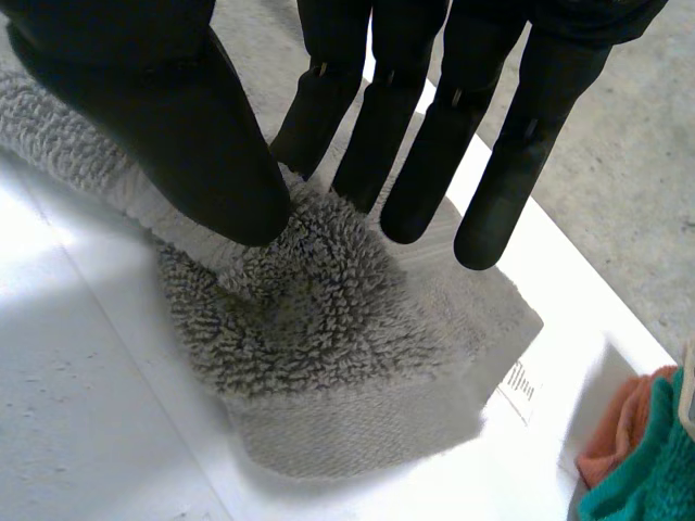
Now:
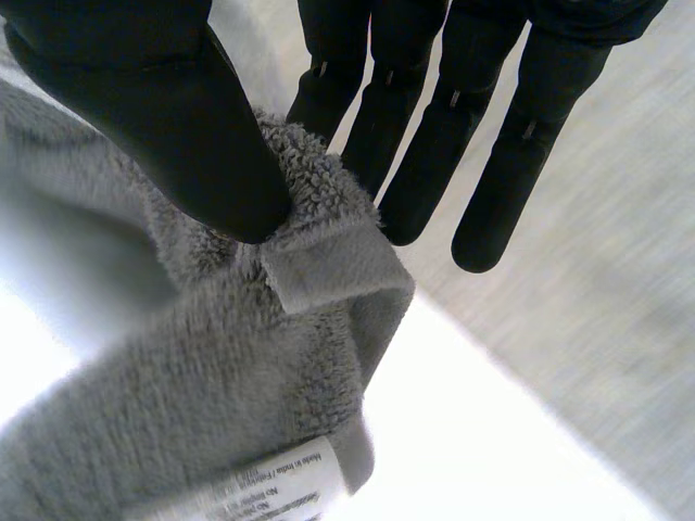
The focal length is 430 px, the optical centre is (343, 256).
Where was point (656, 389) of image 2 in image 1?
out of view
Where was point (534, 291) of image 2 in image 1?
[612, 149]
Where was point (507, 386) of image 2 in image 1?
[565, 235]
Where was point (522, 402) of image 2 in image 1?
[576, 249]
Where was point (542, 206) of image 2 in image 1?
[643, 62]
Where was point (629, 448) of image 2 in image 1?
[663, 295]
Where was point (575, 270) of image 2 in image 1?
[658, 131]
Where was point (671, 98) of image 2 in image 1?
out of view
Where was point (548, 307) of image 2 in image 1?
[622, 166]
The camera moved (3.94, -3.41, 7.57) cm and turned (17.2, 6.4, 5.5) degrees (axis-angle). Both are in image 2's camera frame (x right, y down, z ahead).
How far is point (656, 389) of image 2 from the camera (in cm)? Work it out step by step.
Match in image 1: out of view, so can't triangulate
Depth ~ 43.3 cm
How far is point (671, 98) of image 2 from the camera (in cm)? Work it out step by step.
Match in image 1: out of view, so can't triangulate
Depth ~ 41.1 cm
